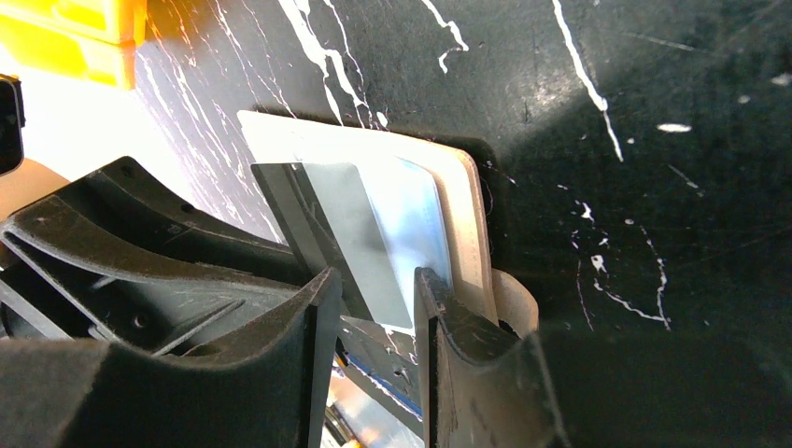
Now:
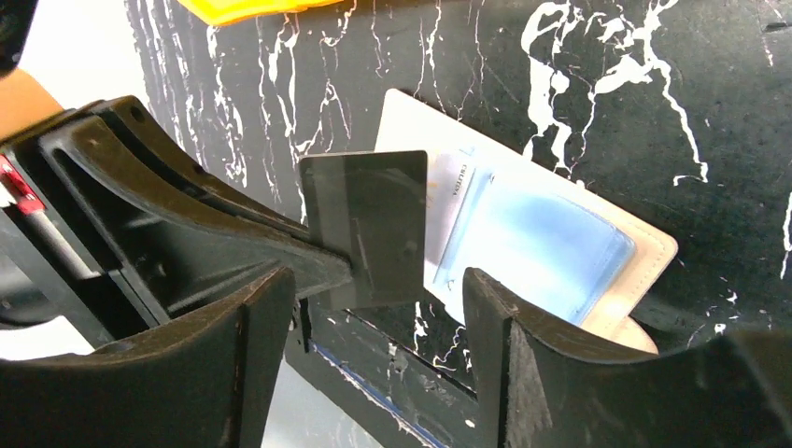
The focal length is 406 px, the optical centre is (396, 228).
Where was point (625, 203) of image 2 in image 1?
[423, 121]
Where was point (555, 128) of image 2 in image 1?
[329, 59]
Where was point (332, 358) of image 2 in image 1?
[364, 367]
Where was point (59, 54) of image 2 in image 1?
[98, 160]
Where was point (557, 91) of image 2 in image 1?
[306, 13]
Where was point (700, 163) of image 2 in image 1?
[448, 25]
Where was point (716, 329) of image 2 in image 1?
[596, 266]
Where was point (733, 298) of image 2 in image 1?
[587, 212]
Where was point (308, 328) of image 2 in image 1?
[337, 341]
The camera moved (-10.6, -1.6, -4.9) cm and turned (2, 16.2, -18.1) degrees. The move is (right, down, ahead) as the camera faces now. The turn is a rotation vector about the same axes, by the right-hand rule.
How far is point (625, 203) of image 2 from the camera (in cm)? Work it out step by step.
In image 1: (423, 121)
Lens distortion: small
Without the rotation = (423, 121) rotated by (-2, -16.2, 18.1) degrees = (339, 130)
Shift in x = 339 - 625 = -286 px
Pixels from centre = 339 - 396 = -57 px
Depth = (focal length * move right - pixels from centre * move ahead) / shift = (406 * (-10.6) - (-57) * (-4.9)) / (-286) = (-4303.6 - 279.3) / (-286) = -4582.9 / (-286) = 16.0 cm
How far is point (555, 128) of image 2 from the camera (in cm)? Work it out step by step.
In image 1: (329, 59)
Lens distortion: small
Without the rotation = (329, 59) rotated by (-2, -16.2, 18.1) degrees = (266, 32)
Shift in x = 266 - 555 = -289 px
Pixels from centre = 266 - 396 = -130 px
Depth = (focal length * move right - pixels from centre * move ahead) / shift = (406 * (-10.6) - (-130) * (-4.9)) / (-289) = (-4303.6 - 637) / (-289) = -4940.6 / (-289) = 17.1 cm
